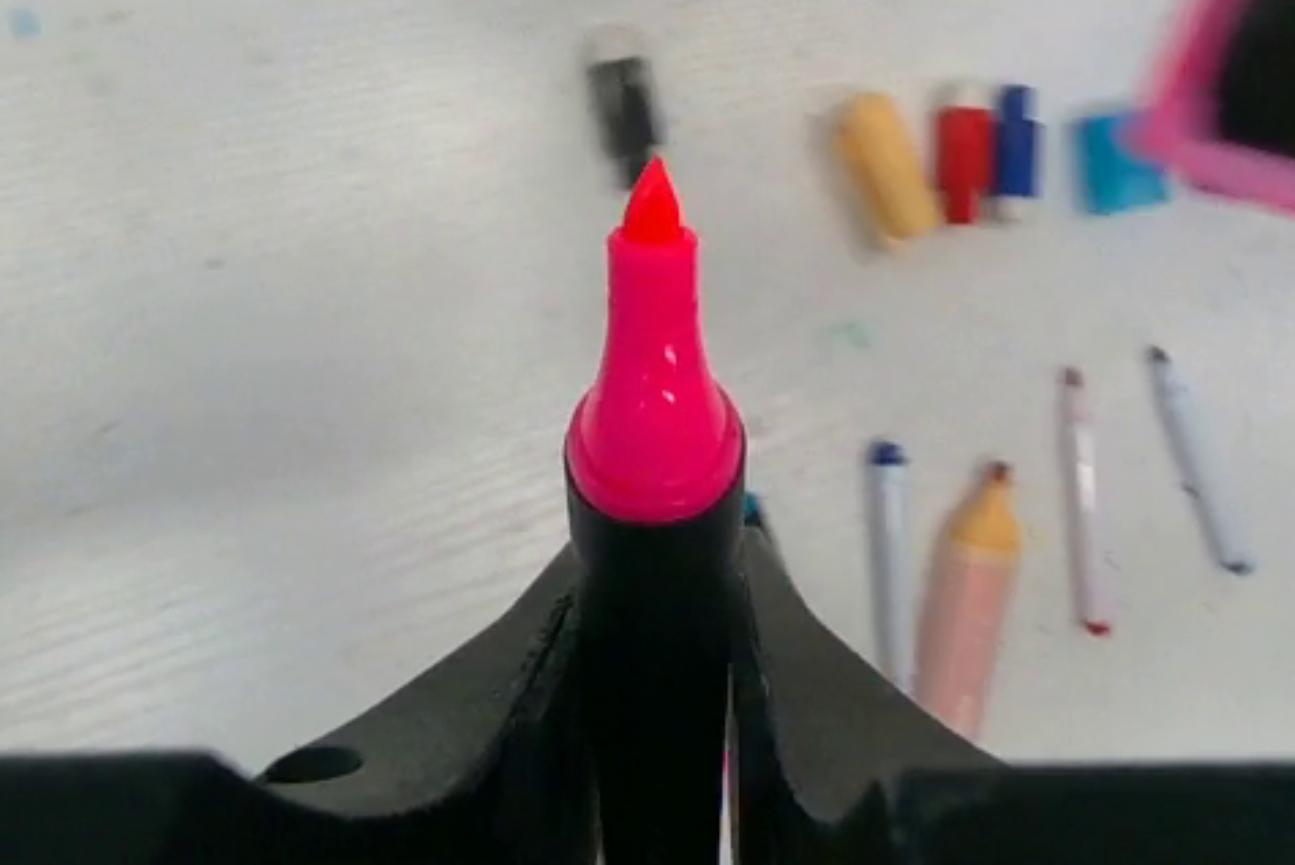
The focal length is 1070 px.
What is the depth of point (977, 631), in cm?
32.0
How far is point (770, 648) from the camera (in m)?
0.099
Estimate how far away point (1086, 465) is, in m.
0.341
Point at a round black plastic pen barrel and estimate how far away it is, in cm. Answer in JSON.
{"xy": [652, 440], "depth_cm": 9.5}
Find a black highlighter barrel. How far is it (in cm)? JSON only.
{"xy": [652, 645], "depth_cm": 10.7}
